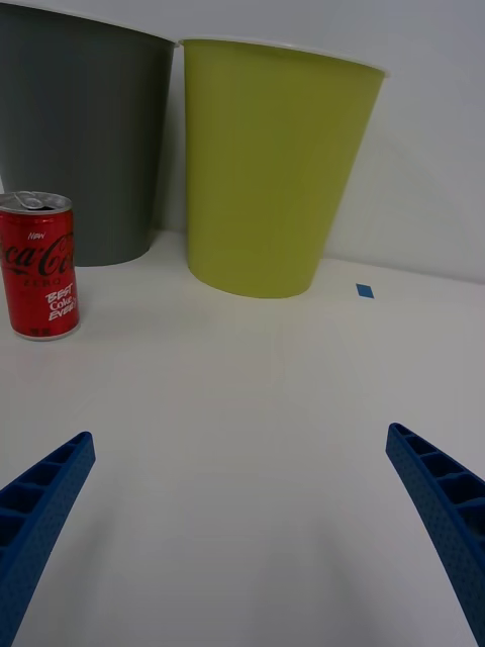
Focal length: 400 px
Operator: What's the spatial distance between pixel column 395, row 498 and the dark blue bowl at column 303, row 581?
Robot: I don't see the dark blue bowl anywhere in the frame.
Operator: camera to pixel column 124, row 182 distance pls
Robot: Measured from the camera, pixel column 124, row 182 is 16.3 inches away.
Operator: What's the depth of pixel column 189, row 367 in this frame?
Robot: Measured from the camera, pixel column 189, row 367 is 12.3 inches away.
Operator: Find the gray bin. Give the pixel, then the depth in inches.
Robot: column 81, row 142, 14.5 inches
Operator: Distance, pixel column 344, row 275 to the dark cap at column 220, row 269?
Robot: No dark cap in view, so I can't say.
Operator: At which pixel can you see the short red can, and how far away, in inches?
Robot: column 37, row 265, 11.0 inches
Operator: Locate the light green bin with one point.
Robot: column 271, row 166
